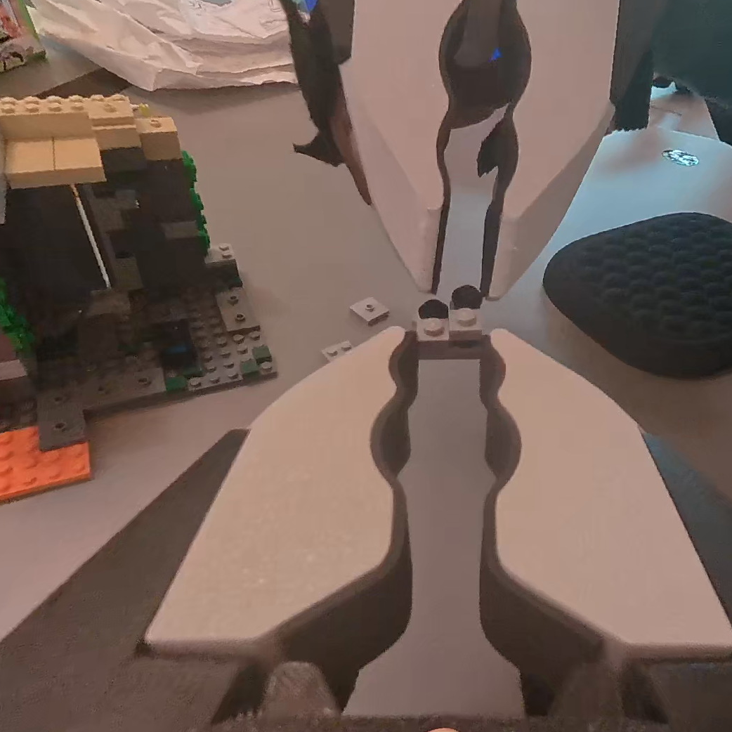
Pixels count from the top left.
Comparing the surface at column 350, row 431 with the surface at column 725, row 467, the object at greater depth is the surface at column 725, row 467.
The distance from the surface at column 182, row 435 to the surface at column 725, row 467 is 25 centimetres.
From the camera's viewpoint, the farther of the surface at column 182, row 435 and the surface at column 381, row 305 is the surface at column 381, row 305.
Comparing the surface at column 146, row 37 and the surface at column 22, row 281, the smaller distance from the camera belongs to the surface at column 22, row 281.
